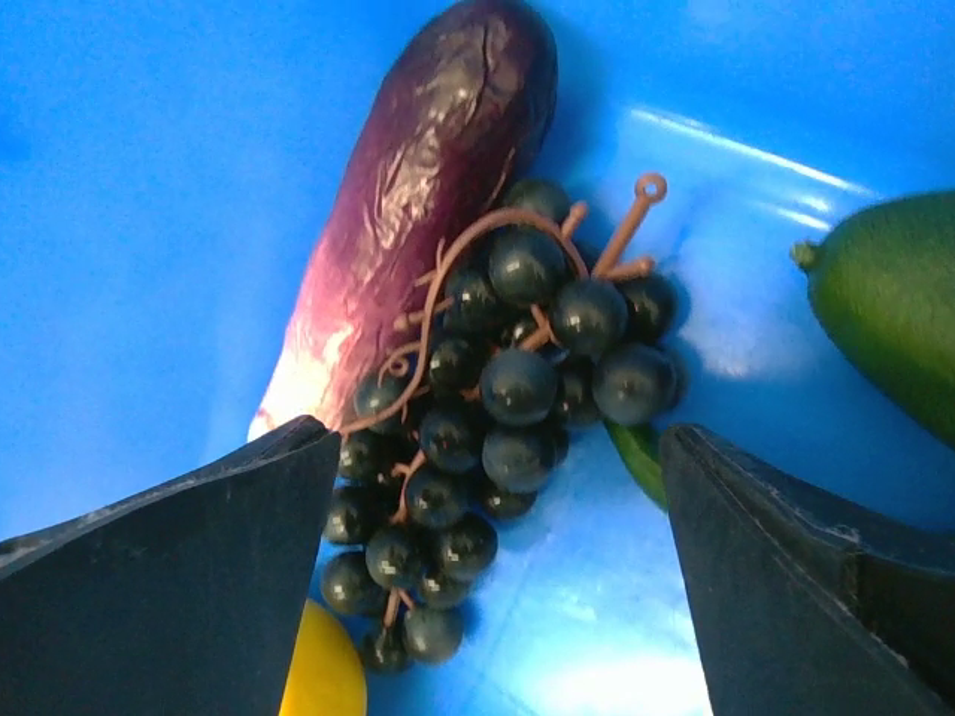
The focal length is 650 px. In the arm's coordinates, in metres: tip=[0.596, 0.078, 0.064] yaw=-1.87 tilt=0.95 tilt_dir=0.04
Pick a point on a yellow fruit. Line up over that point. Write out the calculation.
Yellow fruit: at (333, 686)
Where the gripper would land: (510, 430)
Error right in the picture ≈ -0.055 m
Error up in the picture ≈ -0.077 m
Picture right, in the arm's axes = (cos(yaw), sin(yaw)) = (cos(-1.87), sin(-1.87)) = (-0.295, -0.956)
Picture up, in the arm's axes = (-sin(yaw), cos(yaw)) = (0.956, -0.295)
Move = error right × picture right + error up × picture up = -0.055 × (-0.295, -0.956) + (-0.077) × (0.956, -0.295) = (-0.057, 0.075) m
Goal = tip + move = (0.596, 0.078) + (-0.057, 0.075) = (0.539, 0.153) m
Length of the move = √((-0.057)² + 0.075²) = 0.094 m
Lined up already (within 0.02 m)? 0.094 ≥ 0.02, so no
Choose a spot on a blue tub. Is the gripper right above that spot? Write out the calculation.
Blue tub: at (118, 134)
Where the gripper would land: (510, 430)
Error right in the picture ≈ -0.068 m
Error up in the picture ≈ 0.064 m
Picture right, in the arm's axes = (cos(yaw), sin(yaw)) = (cos(-1.87), sin(-1.87)) = (-0.295, -0.956)
Picture up, in the arm's axes = (-sin(yaw), cos(yaw)) = (0.956, -0.295)
Move = error right × picture right + error up × picture up = -0.068 × (-0.295, -0.956) + 0.064 × (0.956, -0.295) = (0.081, 0.046) m
Goal = tip + move = (0.596, 0.078) + (0.081, 0.046) = (0.677, 0.124) m
Length of the move = √(0.081² + 0.046²) = 0.093 m
Lined up (within 0.02 m)? 0.093 ≥ 0.02, so no
